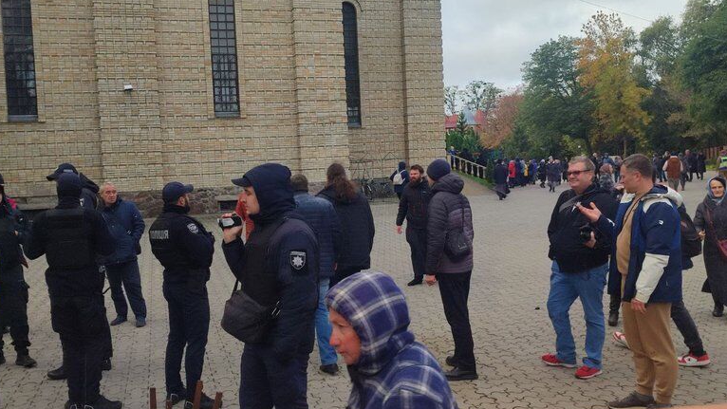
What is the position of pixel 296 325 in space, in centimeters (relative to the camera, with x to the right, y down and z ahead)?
(-43, 78, 433)

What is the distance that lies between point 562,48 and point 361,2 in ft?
159

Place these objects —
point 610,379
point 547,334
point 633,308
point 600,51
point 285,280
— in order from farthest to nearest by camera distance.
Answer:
point 600,51 > point 547,334 > point 610,379 > point 633,308 > point 285,280

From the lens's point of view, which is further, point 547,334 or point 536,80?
point 536,80

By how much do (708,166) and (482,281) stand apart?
55.2 m

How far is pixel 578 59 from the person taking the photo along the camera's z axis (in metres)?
65.9

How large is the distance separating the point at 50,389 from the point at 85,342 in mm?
1192

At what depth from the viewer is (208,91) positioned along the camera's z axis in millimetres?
22945

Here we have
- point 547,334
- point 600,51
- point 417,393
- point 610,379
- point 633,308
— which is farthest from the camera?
point 600,51

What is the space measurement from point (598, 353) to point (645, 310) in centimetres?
120

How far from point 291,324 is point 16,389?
13.4 feet

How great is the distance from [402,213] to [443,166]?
15.2 ft

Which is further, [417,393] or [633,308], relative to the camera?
[633,308]

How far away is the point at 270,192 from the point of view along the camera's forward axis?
4489mm

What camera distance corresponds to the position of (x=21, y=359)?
24.9 ft

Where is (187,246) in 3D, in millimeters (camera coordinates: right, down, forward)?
(-1565, 371, 6002)

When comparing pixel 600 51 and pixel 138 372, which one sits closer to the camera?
pixel 138 372

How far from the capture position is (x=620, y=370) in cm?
674

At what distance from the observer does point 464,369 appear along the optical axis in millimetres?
6612

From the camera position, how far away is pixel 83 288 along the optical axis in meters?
6.04

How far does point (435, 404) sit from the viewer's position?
2390mm

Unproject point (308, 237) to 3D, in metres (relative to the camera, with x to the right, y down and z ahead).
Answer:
(-0.37, 0.22, 4.52)

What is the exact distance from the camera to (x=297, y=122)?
23941 mm
